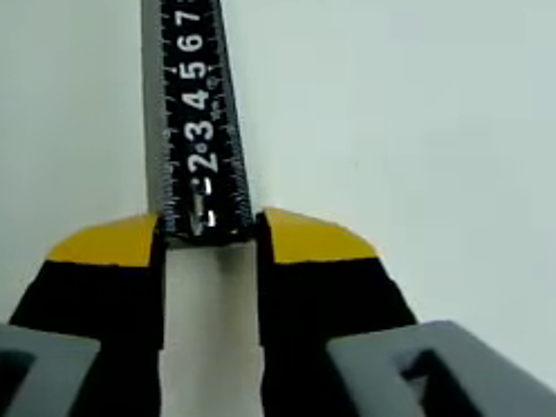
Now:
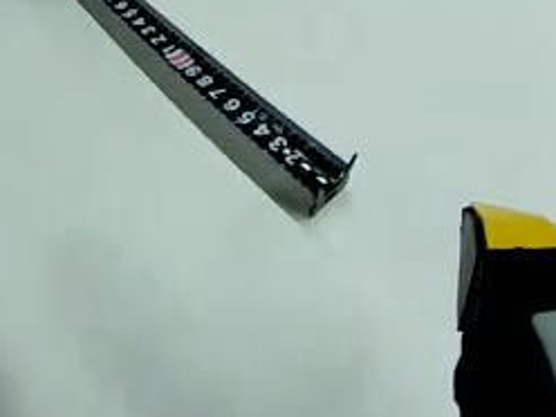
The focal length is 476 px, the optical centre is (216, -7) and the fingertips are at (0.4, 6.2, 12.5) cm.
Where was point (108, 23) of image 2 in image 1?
out of view
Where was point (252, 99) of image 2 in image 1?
[217, 49]
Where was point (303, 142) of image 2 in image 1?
[228, 149]
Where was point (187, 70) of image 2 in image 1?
out of view
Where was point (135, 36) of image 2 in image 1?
out of view
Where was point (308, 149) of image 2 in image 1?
[225, 160]
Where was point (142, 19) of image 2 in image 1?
out of view
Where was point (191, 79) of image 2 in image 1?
out of view
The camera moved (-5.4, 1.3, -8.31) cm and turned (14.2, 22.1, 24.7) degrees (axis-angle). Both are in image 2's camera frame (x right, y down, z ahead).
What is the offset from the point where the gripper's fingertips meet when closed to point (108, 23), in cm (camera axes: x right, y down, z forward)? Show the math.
Same point in image 1: out of view, so can't triangulate
Depth by eye ≈ 27.3 cm
Right of the camera = (x − centre x) × depth ÷ focal length = (108 − 216) × 27.3 ÷ 476 = -6.2 cm
Down from the camera = (y − centre y) × depth ÷ focal length = (23 − (-7)) × 27.3 ÷ 476 = 1.7 cm
Offset = (right, down, depth) − fingertips = (-6.2, 1.7, 27.3) − (0.4, 6.2, 12.5) = (-6.6, -4.5, 14.8) cm
Between the fingers? no
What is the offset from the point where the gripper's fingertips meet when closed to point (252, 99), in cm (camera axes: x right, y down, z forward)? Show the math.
Same point in image 1: (217, 49)
Lens distortion: small
With the camera's turn undone = (217, 49) rotated by (-14.2, -22.1, -24.7) degrees = (79, 217)
Parallax in x = 79 − 252 = -173 px
Pixels from centre = 79 − 216 = -137 px
Depth = (focal length × move right − pixels from centre × move ahead) ÷ parallax = (476 × (-5.4) − (-137) × (-8.31)) ÷ (-173) = (-2570.4 − 1138.47) ÷ (-173) = -3708.87 ÷ (-173) = 21.4 cm
Right of the camera = (x − centre x) × depth ÷ focal length = (252 − 216) × 21.4 ÷ 476 = 1.6 cm
Down from the camera = (y − centre y) × depth ÷ focal length = (99 − (-7)) × 21.4 ÷ 476 = 4.8 cm
Offset = (right, down, depth) − fingertips = (1.6, 4.8, 21.4) − (0.4, 6.2, 12.5) = (1.2, -1.4, 8.9) cm
Between the fingers? no
